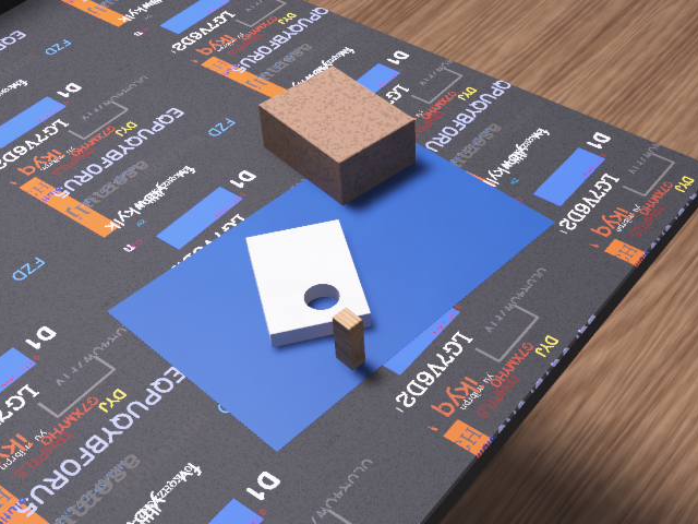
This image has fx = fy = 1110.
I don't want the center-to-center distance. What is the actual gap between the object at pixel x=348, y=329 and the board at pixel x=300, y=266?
Around 1.9 centimetres
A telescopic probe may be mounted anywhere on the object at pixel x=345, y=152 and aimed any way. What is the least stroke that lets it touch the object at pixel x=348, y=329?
Around 18.0 centimetres
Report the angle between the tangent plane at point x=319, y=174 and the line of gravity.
Around 0 deg
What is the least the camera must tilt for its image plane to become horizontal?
Around 45 deg
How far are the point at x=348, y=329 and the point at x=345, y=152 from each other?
Around 22.0 centimetres
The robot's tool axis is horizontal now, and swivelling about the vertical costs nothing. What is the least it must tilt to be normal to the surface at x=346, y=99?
Around 90 deg
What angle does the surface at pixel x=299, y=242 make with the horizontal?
Around 0 deg
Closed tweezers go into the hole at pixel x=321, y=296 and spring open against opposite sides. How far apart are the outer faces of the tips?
Around 3.2 centimetres
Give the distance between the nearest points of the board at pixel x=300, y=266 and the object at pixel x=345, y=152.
Around 3.6 centimetres
